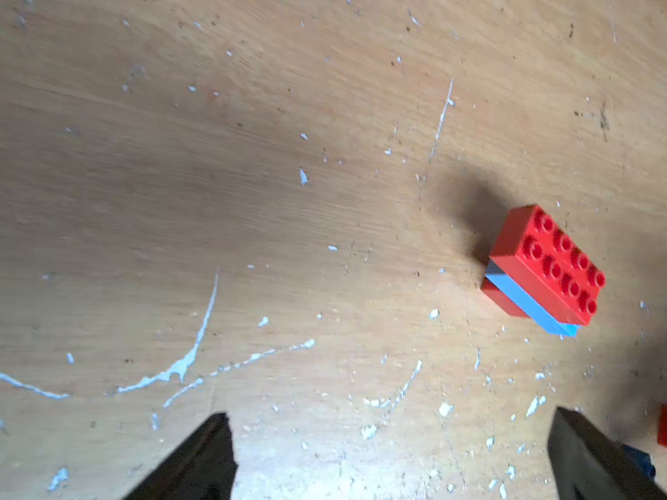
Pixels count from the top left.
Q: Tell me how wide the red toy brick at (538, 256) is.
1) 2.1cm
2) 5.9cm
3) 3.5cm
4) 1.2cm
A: 3
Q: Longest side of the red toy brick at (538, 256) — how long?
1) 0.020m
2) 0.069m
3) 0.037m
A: 2
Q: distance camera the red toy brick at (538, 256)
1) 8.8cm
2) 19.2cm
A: 2
